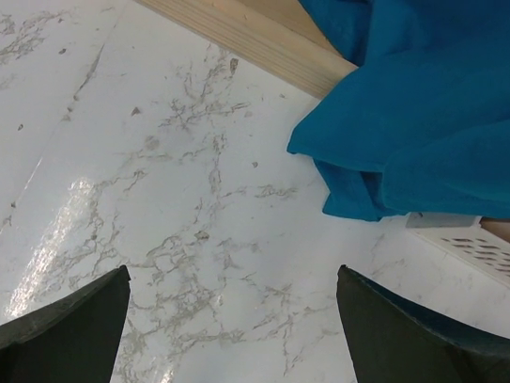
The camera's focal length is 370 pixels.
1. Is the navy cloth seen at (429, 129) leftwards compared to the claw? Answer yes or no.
no
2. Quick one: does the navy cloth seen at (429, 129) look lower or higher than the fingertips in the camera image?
higher
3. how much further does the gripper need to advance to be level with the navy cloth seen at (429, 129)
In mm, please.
106
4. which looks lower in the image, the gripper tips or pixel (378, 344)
pixel (378, 344)
